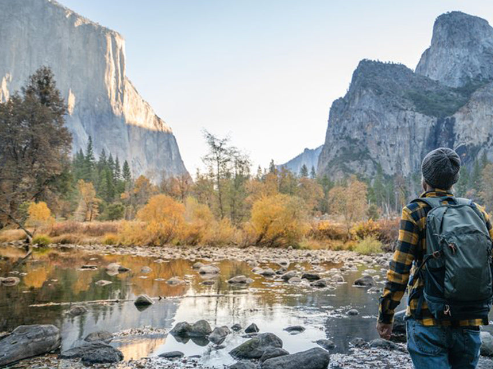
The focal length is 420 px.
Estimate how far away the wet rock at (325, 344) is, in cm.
593.4
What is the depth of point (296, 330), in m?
6.828
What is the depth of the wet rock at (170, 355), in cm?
539.8
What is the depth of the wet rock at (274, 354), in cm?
534.8
